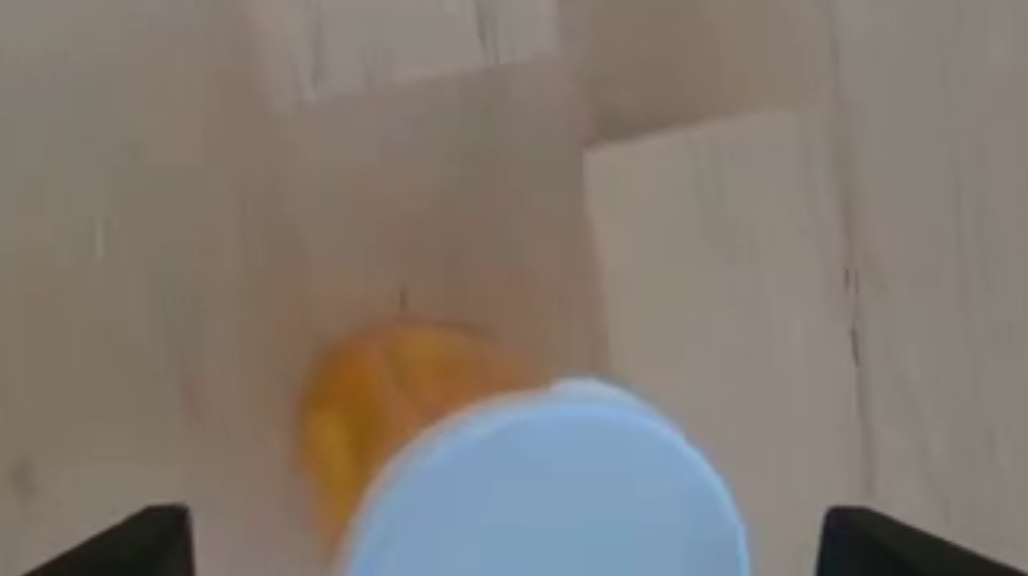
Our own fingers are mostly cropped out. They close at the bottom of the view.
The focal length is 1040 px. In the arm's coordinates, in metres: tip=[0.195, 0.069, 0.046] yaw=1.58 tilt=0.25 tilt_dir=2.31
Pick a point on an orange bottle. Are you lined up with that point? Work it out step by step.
Orange bottle: pixel (510, 561)
Spot straight below the gripper: (533, 554)
Offset right in the image ~ -0.004 m
Offset up in the image ~ 0.002 m
Image right, in the arm's axes = (cos(yaw), sin(yaw)) = (cos(1.58), sin(1.58)) = (-0.009, 1.000)
Image up, in the arm's axes = (-sin(yaw), cos(yaw)) = (-1.000, -0.009)
Move = offset right * image right + offset up * image up = -0.004 * (-0.009, 1.000) + 0.002 * (-1.000, -0.009) = (-0.002, -0.004) m
Goal = tip + move = (0.195, 0.069) + (-0.002, -0.004) = (0.193, 0.065) m
Length of the move = sqrt((-0.002)**2 + (-0.004)**2) = 0.004 m
Lined up (within 0.02 m)? 0.004 < 0.02, so yes
